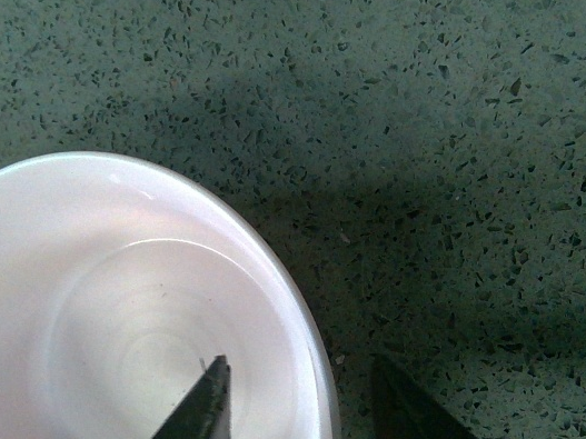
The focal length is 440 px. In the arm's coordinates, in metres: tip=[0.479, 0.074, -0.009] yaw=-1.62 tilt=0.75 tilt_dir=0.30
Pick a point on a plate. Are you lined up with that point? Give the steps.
Plate: pixel (78, 286)
Spot straight below the gripper: (315, 364)
Error right in the image ≈ -0.072 m
Error up in the image ≈ 0.022 m
Image right, in the arm's axes = (cos(yaw), sin(yaw)) = (cos(-1.62), sin(-1.62)) = (-0.049, -0.999)
Image up, in the arm's axes = (-sin(yaw), cos(yaw)) = (0.999, -0.049)
Move = error right * image right + error up * image up = -0.072 * (-0.049, -0.999) + 0.022 * (0.999, -0.049) = (0.026, 0.071) m
Target = tip + move = (0.479, 0.074) + (0.026, 0.071) = (0.505, 0.145) m
Distance to move = sqrt(0.026^2 + 0.071^2) = 0.076 m
Lined up (within 0.02 m)? 0.076 >= 0.02, so no
